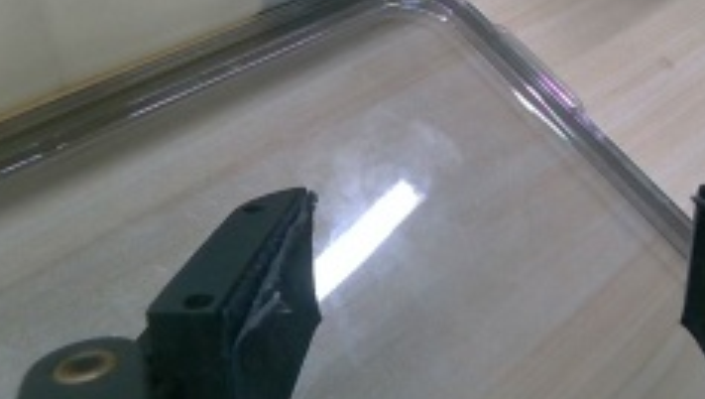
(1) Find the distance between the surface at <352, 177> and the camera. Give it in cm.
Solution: approximately 17.7 centimetres
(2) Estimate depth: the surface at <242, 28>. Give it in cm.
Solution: approximately 19.1 centimetres
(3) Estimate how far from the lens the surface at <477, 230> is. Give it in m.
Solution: approximately 0.174 metres
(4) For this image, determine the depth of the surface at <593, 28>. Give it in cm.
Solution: approximately 22.5 centimetres
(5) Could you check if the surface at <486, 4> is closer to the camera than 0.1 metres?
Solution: nope
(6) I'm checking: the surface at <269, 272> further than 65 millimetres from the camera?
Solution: yep
